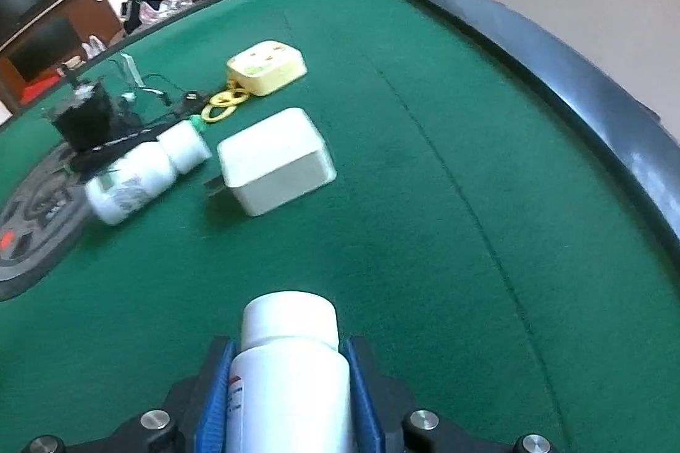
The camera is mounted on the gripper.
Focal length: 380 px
Quick check: width of the white charger? Report lengths in centimeters. Digits only.

5.3

If I drew a straight line from the yellow socket block at pixel (267, 68) to the white plastic bottle at pixel (291, 404), how long would it be? Report lengths in centimeters. Digits only.

24.1

